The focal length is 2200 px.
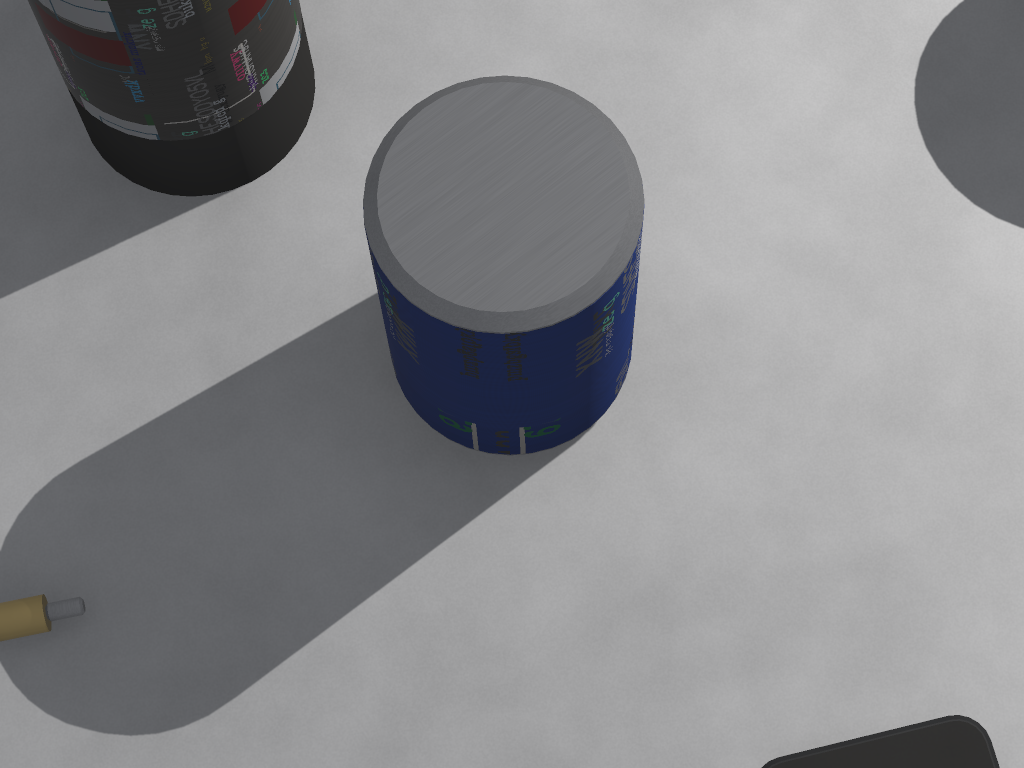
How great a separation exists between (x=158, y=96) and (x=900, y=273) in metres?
0.23

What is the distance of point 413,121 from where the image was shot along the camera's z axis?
0.58m

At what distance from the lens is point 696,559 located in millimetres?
653

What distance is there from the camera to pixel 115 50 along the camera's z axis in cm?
60.7

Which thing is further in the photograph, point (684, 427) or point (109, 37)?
point (684, 427)

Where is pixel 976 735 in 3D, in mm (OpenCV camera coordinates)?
(132, 100, 625)

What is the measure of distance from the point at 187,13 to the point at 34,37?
0.463 ft

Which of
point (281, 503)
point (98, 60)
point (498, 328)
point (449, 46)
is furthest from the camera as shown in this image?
point (449, 46)

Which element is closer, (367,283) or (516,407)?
(516,407)

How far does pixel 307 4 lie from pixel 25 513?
190 millimetres

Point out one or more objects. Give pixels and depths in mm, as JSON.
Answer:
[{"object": "plug", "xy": [35, 615], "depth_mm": 639}]

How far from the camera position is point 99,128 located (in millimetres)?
670

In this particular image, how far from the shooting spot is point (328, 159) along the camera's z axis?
700mm

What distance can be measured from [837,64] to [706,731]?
22.1cm

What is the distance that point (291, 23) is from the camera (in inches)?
25.67

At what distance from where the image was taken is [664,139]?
700 mm

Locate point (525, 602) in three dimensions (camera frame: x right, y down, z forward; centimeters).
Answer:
(0.4, 6.5, 64.9)

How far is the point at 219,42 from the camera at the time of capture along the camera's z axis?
2.019 feet
